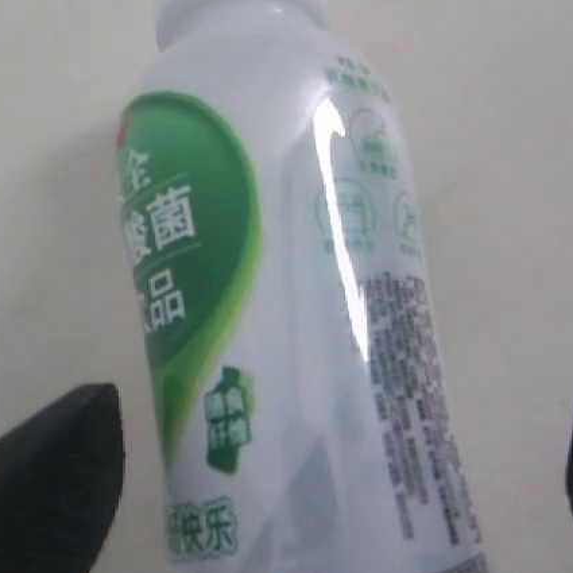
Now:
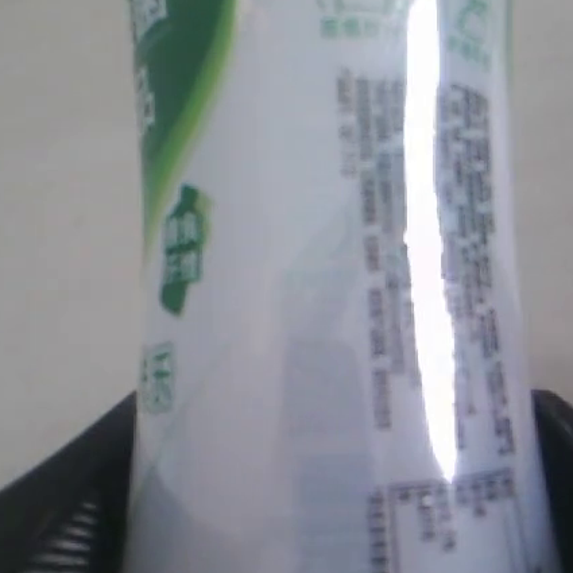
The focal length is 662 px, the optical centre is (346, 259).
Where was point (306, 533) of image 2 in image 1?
moved
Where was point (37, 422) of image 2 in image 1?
out of view
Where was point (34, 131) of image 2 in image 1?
out of view
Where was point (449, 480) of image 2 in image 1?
moved
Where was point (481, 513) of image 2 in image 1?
moved
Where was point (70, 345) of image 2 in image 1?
out of view
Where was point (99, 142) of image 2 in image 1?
out of view
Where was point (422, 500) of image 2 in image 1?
moved
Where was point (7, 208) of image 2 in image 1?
out of view
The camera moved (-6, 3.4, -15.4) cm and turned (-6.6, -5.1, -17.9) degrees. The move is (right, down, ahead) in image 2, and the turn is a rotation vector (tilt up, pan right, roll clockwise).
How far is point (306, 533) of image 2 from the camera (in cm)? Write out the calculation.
In image 1: it moved, so can't triangulate
Depth by eye: about 7.2 cm
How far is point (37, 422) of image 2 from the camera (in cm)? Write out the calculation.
In image 1: out of view, so can't triangulate
Depth by eye: about 32.3 cm
